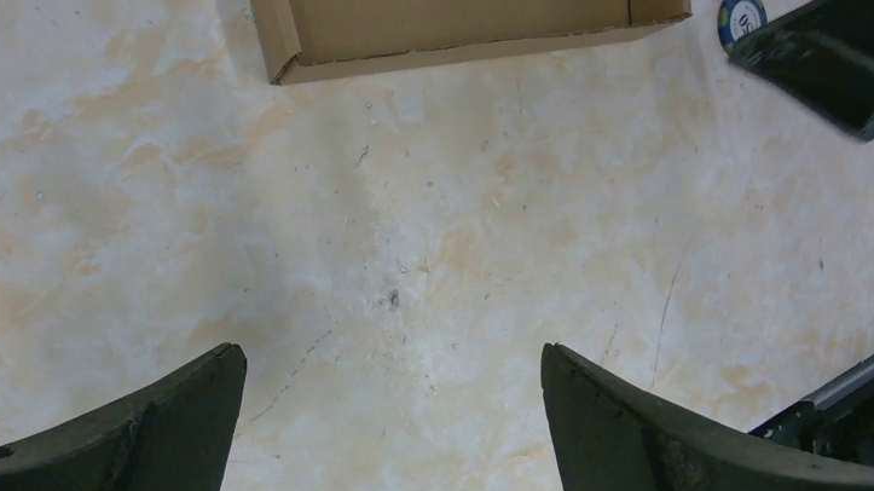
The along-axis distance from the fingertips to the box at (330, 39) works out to 13 centimetres.
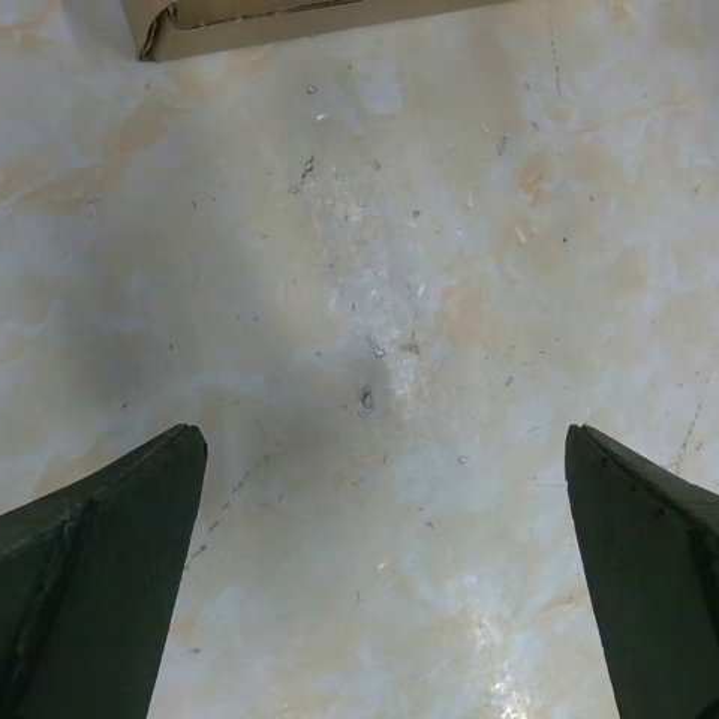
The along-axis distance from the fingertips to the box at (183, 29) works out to 5 centimetres.
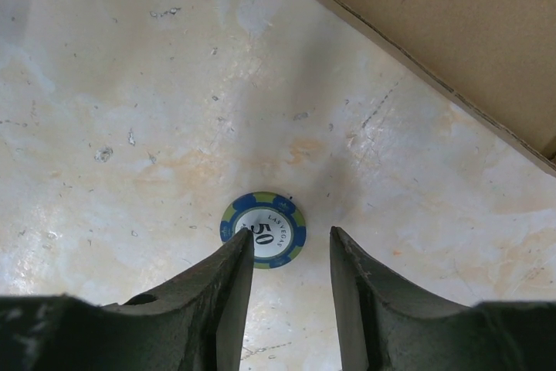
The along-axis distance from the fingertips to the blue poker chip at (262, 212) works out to 1 centimetre.
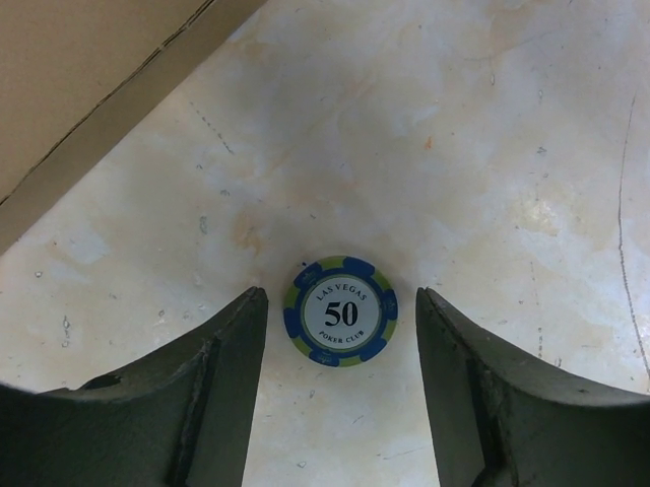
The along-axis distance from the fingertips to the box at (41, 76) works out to 5 centimetres.
